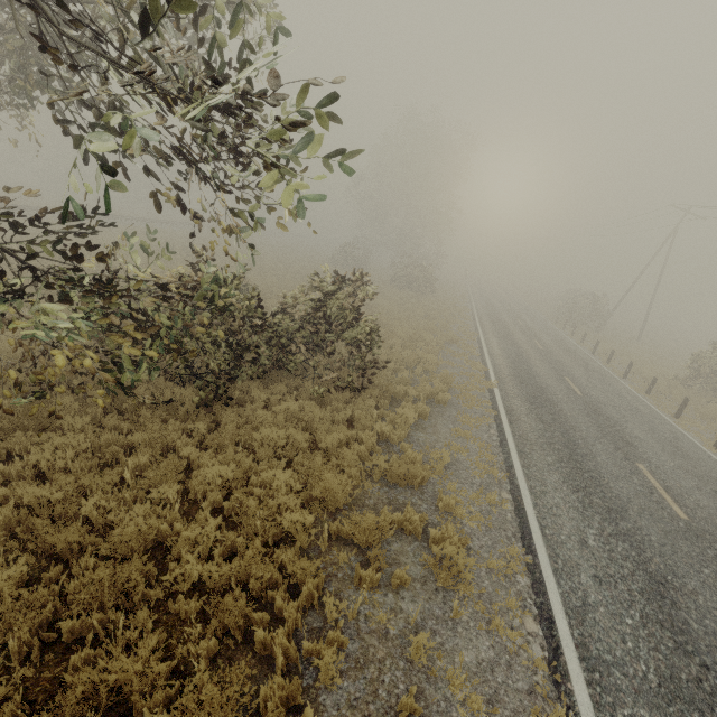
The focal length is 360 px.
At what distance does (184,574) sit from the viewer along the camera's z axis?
4910mm

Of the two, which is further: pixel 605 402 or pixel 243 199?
pixel 605 402

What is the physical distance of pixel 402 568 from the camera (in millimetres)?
5699

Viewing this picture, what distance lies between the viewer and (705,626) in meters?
5.54

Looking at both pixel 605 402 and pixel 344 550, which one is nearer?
pixel 344 550

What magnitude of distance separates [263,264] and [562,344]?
23.7m

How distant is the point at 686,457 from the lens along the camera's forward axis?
11.4 metres

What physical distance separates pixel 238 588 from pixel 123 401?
5.45 metres

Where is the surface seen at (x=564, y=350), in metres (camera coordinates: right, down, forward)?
(13.14, -0.54, 22.91)

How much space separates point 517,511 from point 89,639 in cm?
723

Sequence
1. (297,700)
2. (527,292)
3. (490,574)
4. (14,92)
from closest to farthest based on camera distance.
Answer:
(297,700) < (490,574) < (14,92) < (527,292)

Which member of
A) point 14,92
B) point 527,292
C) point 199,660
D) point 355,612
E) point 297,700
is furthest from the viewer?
point 527,292

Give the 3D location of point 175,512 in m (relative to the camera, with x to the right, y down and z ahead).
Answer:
(-2.84, 2.39, 5.57)

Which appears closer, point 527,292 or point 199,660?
point 199,660

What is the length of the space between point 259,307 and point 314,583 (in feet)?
19.7

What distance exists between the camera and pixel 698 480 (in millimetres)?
10078

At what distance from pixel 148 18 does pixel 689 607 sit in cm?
1008

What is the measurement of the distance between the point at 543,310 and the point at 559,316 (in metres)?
4.18

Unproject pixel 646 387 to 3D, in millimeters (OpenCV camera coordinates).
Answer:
(15453, 1530, 19203)

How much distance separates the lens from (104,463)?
6.70m

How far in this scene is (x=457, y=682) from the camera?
422 cm

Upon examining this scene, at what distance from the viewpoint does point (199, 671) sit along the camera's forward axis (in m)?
3.99
